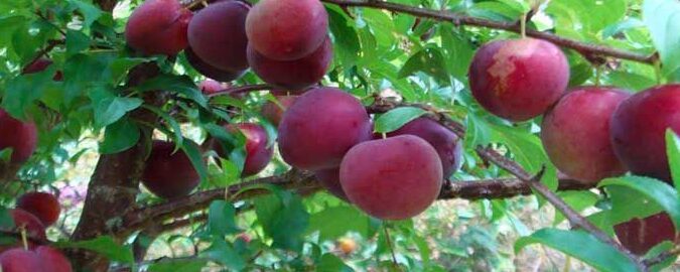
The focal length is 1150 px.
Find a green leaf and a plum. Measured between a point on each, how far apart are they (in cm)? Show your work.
Green leaf: at (103, 248), depth ~ 59.6 cm
Plum: at (392, 176), depth ~ 51.5 cm
Gap in the image plane ~ 15.1 cm
Depth gap = 59.6 - 51.5 = 8.1 cm
Distance = sqrt(gap in the image plane**2 + depth gap**2) = sqrt(15.1**2 + 8.1**2) = 17.1 cm
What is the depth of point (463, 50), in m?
0.568
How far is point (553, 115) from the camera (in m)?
0.479
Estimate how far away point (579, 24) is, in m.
0.543
